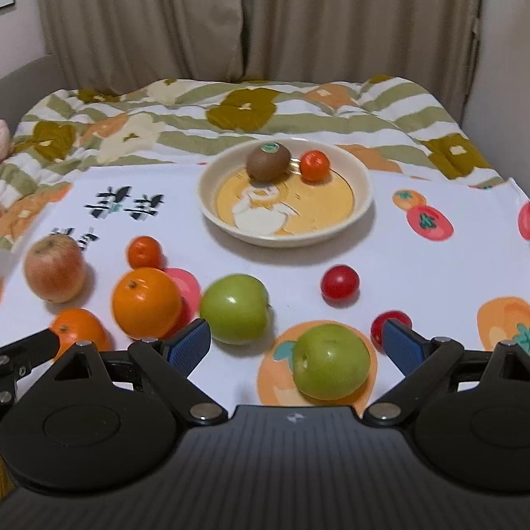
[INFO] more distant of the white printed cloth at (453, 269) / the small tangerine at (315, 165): small tangerine
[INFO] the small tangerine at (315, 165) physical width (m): 0.037
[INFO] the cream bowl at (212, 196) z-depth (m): 0.335
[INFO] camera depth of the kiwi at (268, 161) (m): 0.344
